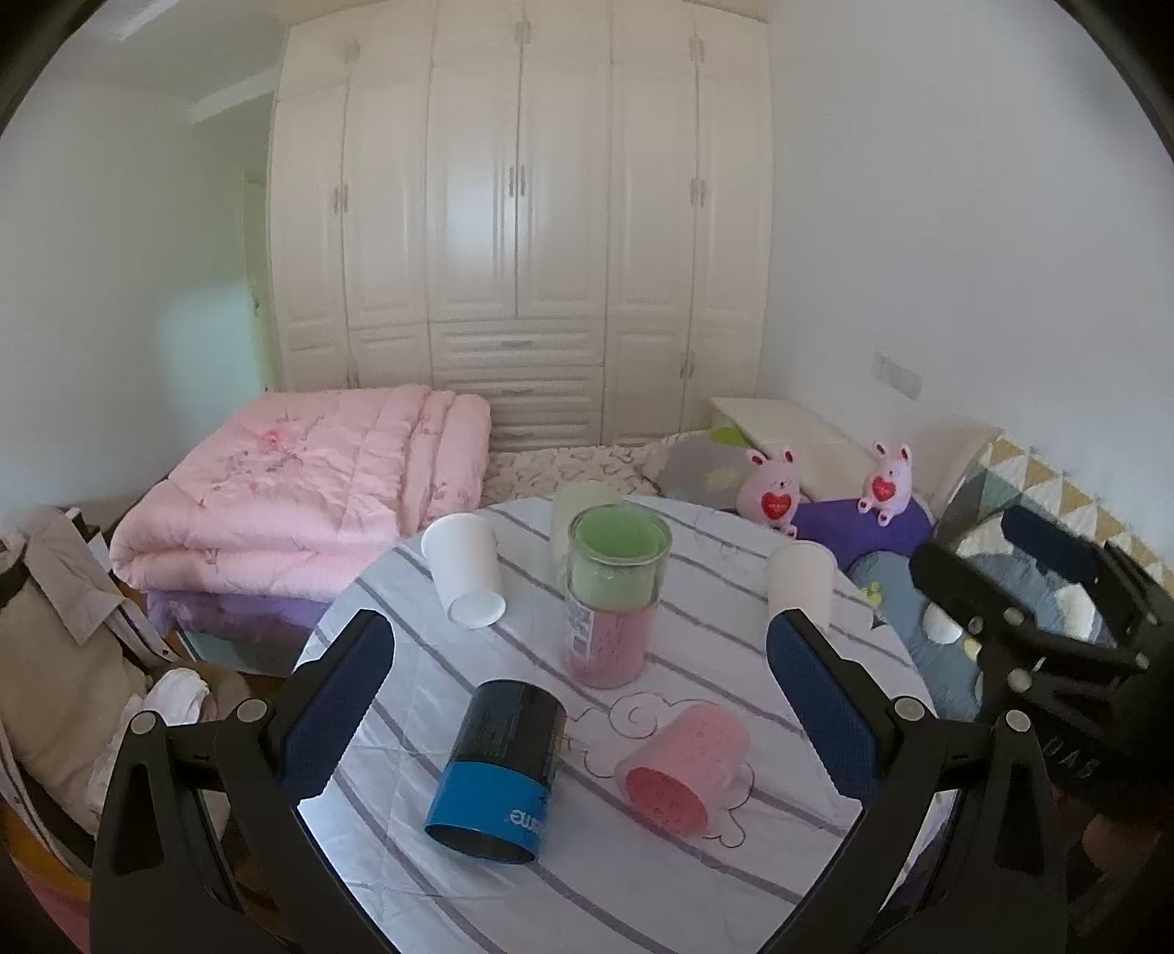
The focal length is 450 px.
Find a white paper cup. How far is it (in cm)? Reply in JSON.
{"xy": [467, 564], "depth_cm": 36.4}
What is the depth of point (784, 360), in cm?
183.2
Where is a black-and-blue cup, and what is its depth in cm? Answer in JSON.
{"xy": [498, 770], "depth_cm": 20.1}
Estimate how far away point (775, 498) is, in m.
0.724
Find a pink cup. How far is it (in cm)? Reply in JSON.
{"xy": [685, 756], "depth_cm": 21.3}
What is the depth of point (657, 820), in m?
0.218
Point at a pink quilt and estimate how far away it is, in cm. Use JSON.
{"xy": [308, 499], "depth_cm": 83.0}
